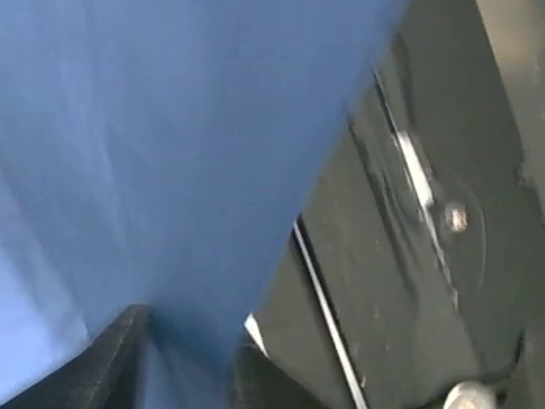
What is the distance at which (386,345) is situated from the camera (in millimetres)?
315

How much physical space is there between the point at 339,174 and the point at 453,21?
97 millimetres

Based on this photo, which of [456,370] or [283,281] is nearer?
[283,281]

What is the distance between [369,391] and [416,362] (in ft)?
0.09

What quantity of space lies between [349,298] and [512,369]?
100 mm

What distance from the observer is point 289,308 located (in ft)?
0.99

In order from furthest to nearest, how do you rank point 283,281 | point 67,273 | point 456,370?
point 456,370, point 283,281, point 67,273

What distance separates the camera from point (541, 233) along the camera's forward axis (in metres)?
0.34

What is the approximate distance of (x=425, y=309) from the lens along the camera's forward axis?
1.049 ft

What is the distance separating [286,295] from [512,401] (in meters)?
0.14

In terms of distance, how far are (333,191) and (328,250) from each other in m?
0.03

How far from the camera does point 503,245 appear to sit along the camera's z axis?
33.0cm

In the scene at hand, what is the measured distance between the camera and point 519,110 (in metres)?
0.33

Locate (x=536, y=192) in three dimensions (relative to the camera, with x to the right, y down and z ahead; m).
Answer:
(0.136, -0.005, 0.335)

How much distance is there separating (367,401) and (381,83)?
0.16m

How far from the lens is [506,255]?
0.33 meters

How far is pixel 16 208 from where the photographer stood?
0.27 m

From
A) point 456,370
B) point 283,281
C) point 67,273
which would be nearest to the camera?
point 67,273

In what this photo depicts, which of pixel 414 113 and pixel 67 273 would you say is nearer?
pixel 67 273

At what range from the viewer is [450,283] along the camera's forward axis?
1.060ft

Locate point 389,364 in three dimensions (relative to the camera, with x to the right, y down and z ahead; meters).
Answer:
(0.059, 0.082, 0.315)

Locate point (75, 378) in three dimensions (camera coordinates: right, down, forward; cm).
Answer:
(-3.2, 2.8, 9.4)

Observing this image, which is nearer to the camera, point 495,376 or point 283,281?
point 283,281
